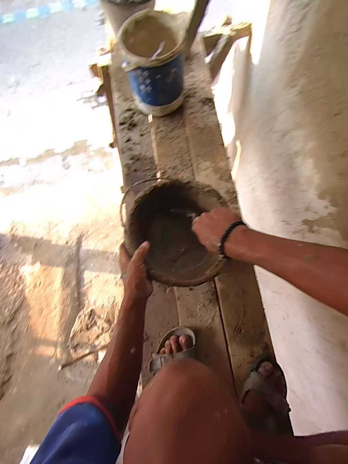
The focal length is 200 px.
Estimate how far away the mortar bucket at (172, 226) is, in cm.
50.9
